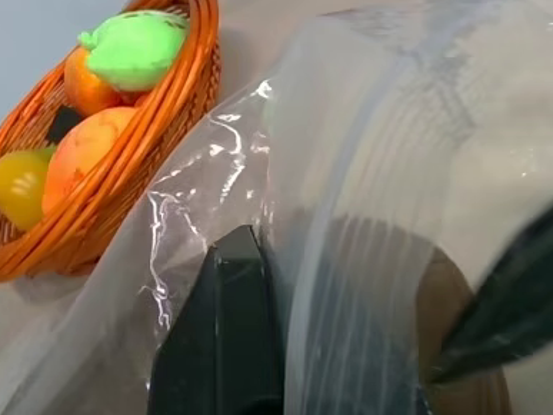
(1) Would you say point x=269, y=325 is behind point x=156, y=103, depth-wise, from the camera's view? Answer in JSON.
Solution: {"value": false}
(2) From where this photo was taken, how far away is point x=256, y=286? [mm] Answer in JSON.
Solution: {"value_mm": 75}
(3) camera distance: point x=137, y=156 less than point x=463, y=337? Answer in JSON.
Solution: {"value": false}
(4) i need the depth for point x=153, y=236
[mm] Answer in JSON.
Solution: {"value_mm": 116}
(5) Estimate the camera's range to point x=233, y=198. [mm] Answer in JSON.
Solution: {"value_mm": 115}
